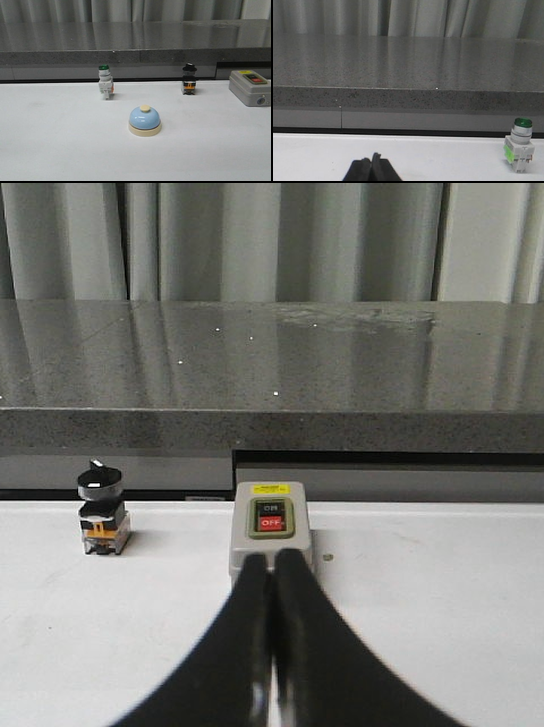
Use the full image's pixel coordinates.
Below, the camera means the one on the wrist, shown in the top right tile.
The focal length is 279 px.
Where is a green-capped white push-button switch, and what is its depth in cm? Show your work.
Pixel: (520, 152)
Endpoints: (519, 117), (519, 172)
Size in pixels = 172 - 117 = 55 px
Real size ≈ 8.6 cm
Depth = focal length * real size / size in pixels = 279 * 8.6 / 55 = 43.6 cm
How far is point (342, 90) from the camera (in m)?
0.493
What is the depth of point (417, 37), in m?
1.057
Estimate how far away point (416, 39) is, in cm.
101.4
